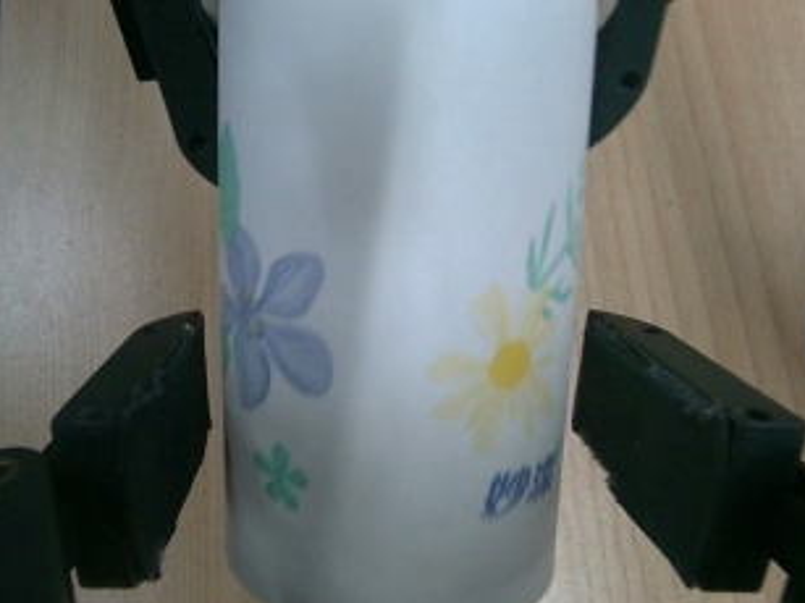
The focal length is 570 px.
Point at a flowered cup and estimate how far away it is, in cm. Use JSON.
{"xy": [407, 103], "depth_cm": 5.3}
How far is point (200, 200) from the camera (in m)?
0.168
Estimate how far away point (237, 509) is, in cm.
7.5
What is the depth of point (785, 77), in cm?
19.2
